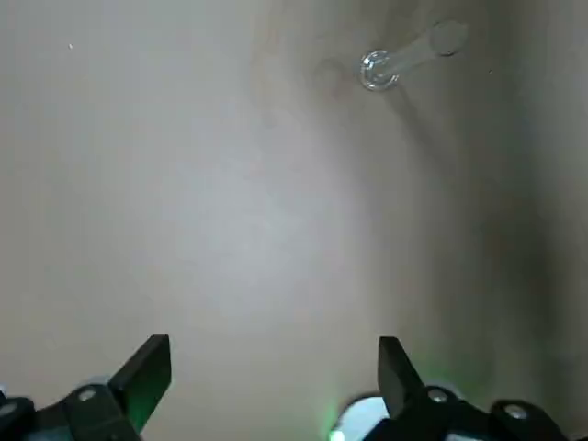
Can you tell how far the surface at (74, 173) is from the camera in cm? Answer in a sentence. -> Seen from the camera, the surface at (74, 173) lies at a depth of 56.4 cm.
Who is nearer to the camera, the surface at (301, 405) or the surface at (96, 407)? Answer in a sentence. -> The nearer to the camera, of the surface at (301, 405) and the surface at (96, 407), is the surface at (96, 407).
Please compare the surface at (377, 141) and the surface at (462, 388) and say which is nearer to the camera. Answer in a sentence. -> Out of the surface at (377, 141) and the surface at (462, 388), closest to the camera is the surface at (377, 141).
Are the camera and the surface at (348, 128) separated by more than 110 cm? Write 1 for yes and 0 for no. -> 0
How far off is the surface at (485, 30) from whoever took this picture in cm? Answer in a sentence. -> Measured from the camera, the surface at (485, 30) is 51.3 cm away.
